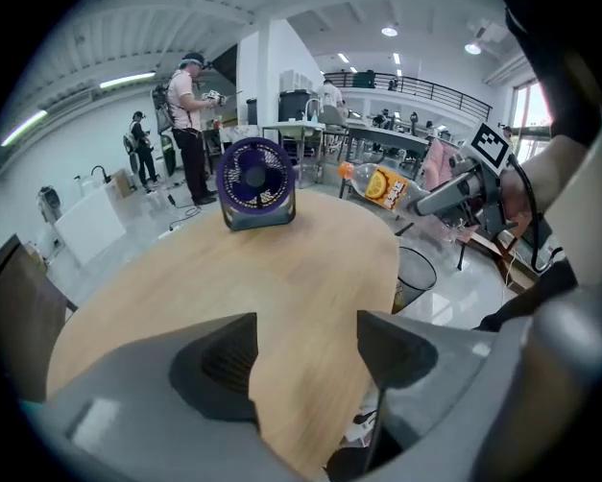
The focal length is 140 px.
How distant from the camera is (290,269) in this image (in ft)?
0.80

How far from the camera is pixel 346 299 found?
199 millimetres

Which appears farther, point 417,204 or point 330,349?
point 417,204

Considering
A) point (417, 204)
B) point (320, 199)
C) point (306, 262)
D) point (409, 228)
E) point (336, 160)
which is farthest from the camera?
point (336, 160)

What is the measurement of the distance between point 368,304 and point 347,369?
94mm

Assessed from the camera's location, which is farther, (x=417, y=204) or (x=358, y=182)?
(x=358, y=182)

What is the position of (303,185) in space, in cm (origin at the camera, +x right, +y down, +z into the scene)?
(3.7, -75.2, 190.1)

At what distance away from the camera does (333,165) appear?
5.816ft

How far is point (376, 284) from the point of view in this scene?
216 millimetres

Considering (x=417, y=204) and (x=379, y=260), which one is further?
(x=379, y=260)

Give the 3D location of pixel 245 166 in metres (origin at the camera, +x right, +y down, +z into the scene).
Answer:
(-0.109, -0.146, 0.257)

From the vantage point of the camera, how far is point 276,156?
25.8 centimetres

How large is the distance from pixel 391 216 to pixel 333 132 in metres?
1.50

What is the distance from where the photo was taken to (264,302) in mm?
195

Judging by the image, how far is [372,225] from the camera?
35.5 cm

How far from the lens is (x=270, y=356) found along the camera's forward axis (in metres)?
0.14

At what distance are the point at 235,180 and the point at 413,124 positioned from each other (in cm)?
348.6

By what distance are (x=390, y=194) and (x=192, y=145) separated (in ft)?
5.37

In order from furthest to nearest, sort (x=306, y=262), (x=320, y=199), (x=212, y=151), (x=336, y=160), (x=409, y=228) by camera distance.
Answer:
(x=212, y=151)
(x=336, y=160)
(x=409, y=228)
(x=320, y=199)
(x=306, y=262)

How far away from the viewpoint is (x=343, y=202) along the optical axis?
0.45 m

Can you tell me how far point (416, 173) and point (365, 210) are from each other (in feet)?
3.88

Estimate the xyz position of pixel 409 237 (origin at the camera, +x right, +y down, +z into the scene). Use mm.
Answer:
(937, -31, 1078)

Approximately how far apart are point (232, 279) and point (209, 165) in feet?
10.50
